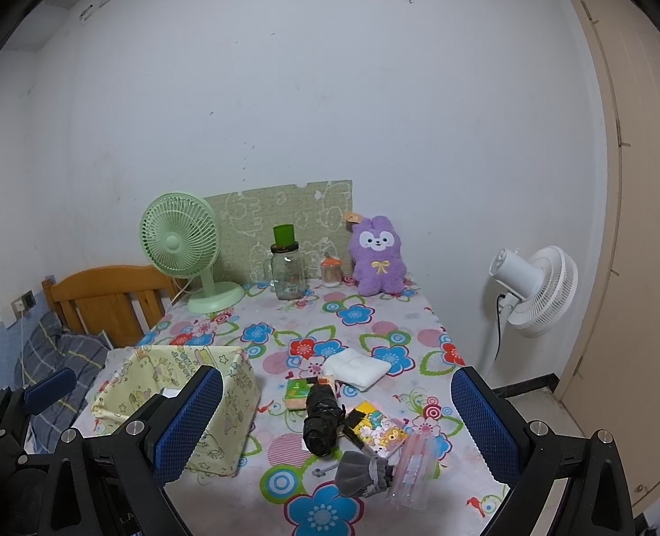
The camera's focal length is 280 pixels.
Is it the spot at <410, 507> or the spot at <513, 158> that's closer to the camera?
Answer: spot at <410, 507>
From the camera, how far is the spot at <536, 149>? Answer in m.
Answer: 0.665
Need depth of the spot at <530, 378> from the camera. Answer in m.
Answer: 1.012
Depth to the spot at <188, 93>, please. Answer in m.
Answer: 0.630
